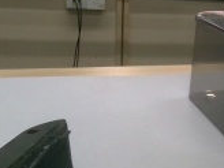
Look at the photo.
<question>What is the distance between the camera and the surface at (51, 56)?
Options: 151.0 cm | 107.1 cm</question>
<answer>151.0 cm</answer>
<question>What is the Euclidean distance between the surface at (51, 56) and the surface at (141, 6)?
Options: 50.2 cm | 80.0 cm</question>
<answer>50.2 cm</answer>
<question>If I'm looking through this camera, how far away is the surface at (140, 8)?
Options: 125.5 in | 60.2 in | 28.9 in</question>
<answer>60.2 in</answer>
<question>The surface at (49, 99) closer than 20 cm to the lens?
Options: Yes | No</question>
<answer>No</answer>
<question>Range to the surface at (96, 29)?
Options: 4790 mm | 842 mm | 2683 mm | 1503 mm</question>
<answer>1503 mm</answer>
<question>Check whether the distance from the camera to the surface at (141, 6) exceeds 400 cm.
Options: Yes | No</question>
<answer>No</answer>
